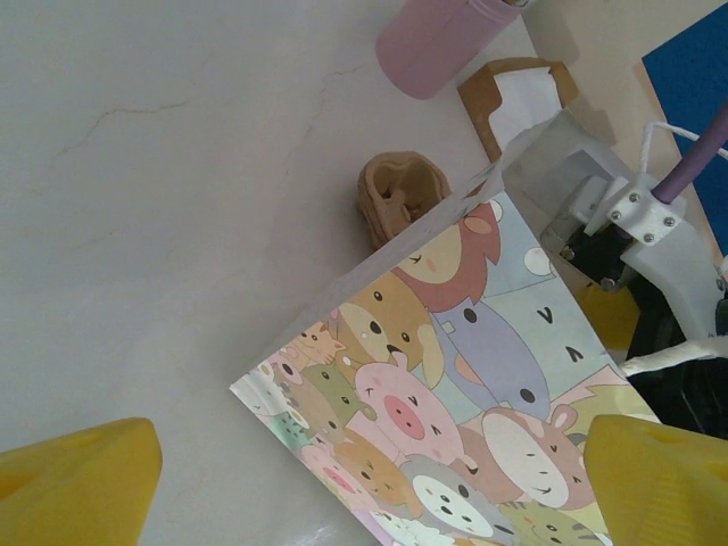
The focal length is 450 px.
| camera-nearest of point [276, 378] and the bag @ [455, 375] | the bag @ [455, 375] |
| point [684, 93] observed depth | 662 mm |
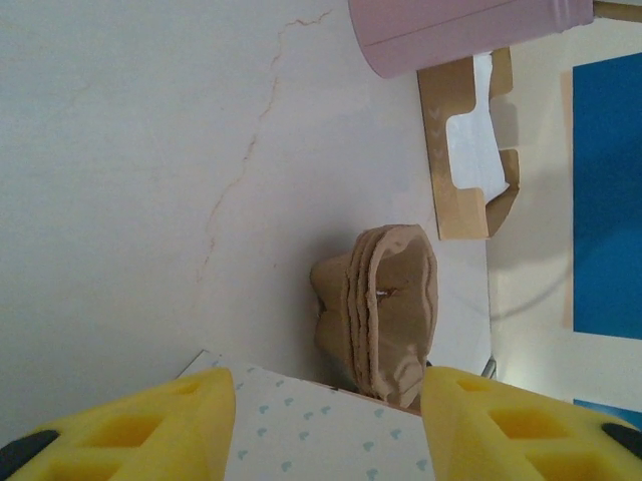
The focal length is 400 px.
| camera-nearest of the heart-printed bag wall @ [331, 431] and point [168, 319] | the heart-printed bag wall @ [331, 431] |
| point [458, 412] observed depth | 70 mm |
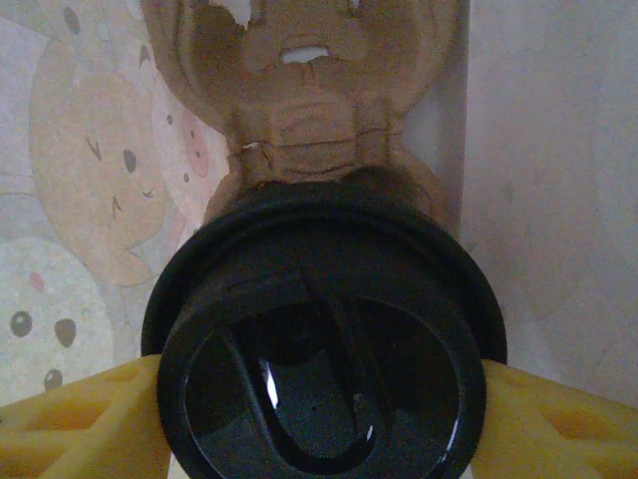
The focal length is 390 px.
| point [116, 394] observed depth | 72 mm |
